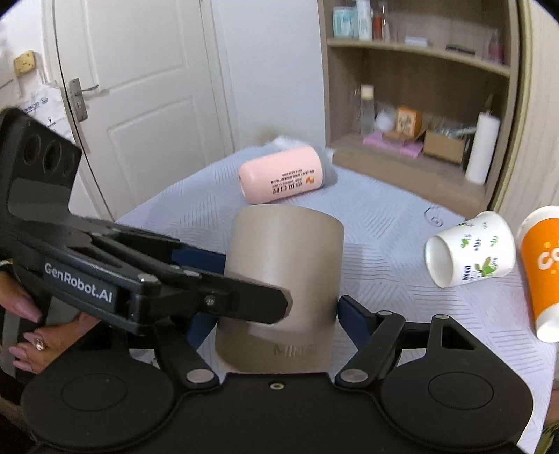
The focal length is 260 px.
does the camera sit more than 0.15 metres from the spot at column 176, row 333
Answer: Nope.
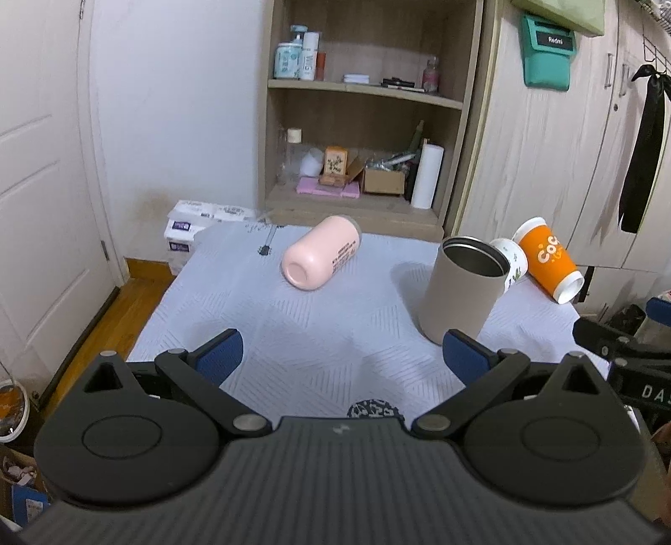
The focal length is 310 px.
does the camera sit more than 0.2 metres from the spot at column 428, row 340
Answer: Yep.
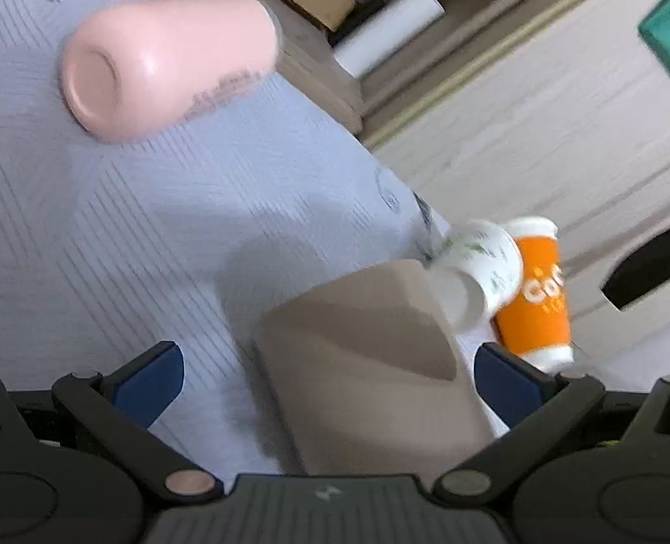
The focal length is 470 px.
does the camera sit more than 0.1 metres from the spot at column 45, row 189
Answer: Yep.
